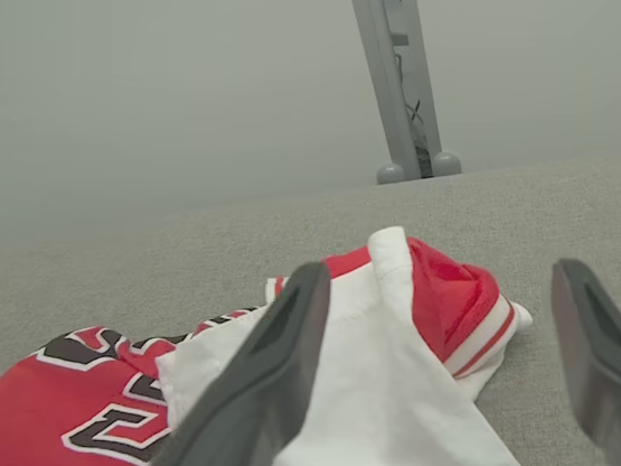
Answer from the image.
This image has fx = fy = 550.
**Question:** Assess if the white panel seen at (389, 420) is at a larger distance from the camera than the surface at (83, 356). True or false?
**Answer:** false

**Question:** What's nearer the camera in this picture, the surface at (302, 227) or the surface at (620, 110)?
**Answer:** surface at (302, 227)

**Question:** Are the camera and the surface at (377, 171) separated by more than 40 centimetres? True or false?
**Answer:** true

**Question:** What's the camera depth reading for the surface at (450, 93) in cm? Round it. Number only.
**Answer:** 69

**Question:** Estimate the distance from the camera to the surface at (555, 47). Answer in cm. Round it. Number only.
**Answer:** 62

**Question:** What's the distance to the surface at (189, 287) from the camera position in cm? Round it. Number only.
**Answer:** 39

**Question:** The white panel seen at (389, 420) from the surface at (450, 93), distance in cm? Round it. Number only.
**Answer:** 57

